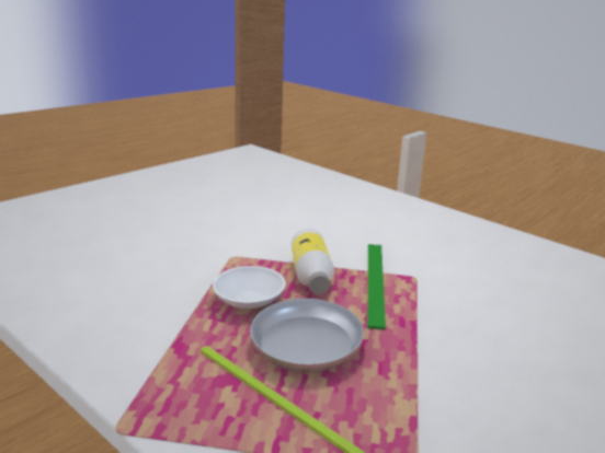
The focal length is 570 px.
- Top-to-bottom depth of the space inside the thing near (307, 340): 20 mm
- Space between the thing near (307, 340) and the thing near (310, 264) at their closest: 31 mm
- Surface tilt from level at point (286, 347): 0°
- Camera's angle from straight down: 66°
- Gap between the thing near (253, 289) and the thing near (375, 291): 122 mm
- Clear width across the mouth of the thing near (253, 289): 94 mm
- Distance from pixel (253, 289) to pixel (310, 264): 92 mm
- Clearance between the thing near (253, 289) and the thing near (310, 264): 26 mm
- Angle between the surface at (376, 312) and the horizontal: 0°
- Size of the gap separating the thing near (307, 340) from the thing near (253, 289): 10 mm
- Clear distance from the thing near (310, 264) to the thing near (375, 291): 56 mm
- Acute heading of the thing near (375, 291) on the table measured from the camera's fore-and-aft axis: 5°
